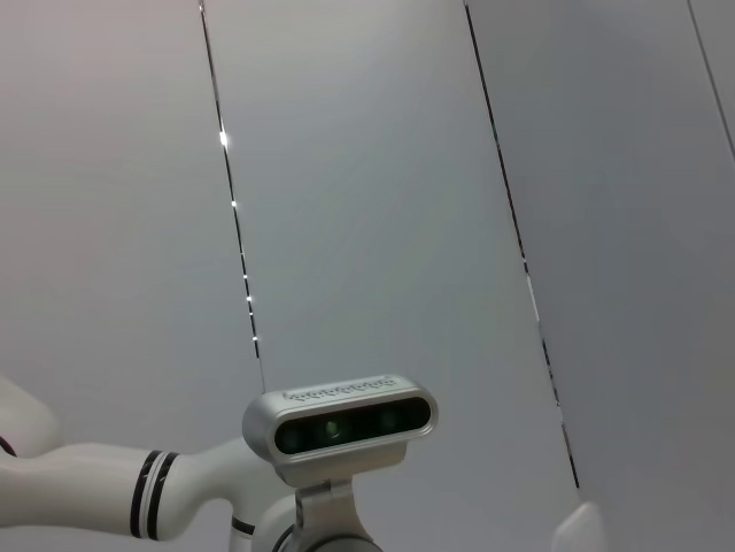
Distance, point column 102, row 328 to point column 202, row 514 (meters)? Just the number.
0.259
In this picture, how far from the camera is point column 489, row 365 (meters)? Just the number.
0.980
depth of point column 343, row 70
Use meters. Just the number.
1.014
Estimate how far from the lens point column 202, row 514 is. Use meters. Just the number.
0.853
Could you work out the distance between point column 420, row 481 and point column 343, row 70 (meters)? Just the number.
0.587
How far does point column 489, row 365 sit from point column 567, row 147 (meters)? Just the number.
0.314
